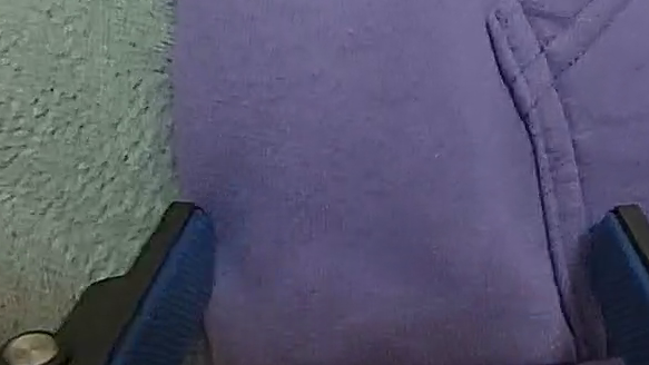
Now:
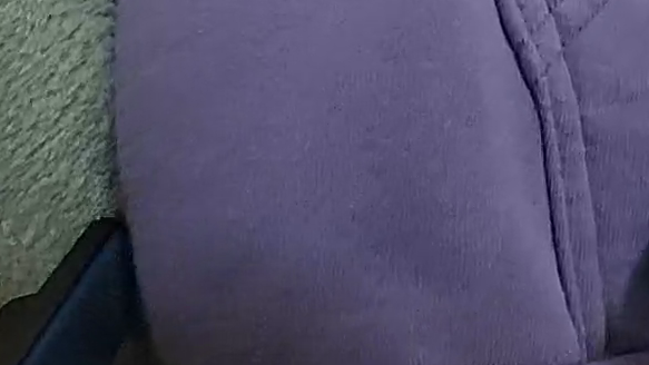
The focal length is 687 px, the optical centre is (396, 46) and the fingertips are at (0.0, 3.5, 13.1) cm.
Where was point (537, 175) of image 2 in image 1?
[530, 195]
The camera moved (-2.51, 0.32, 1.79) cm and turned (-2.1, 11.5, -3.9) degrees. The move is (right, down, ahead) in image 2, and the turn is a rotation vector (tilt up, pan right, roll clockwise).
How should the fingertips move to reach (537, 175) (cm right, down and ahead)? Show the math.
Same point in image 1: (530, 195)
Lens distortion: small
Without the rotation = (530, 195) rotated by (2.1, -11.5, 3.9) degrees = (381, 170)
Disparity in x = 381 − 537 = -156 px
Pixels from centre = 381 − 396 = -15 px
Depth = (focal length × move right − pixels from centre × move ahead) ÷ disparity = (687 × (-2.51) − (-15) × 1.79) ÷ (-156) = (-1724.37 − (-26.85)) ÷ (-156) = -1697.52 ÷ (-156) = 10.9 cm
Right of the camera = (x − centre x) × depth ÷ focal length = (537 − 396) × 10.9 ÷ 687 = 2.2 cm
Down from the camera = (y − centre y) × depth ÷ focal length = (175 − 46) × 10.9 ÷ 687 = 2.0 cm
From the fingertips = (right, down, depth) − fingertips = (2.2, 2.0, 10.9) − (0.0, 3.5, 13.1) = (2.2, -1.5, -2.2) cm
If I closed now, would that point be between the fingertips? no
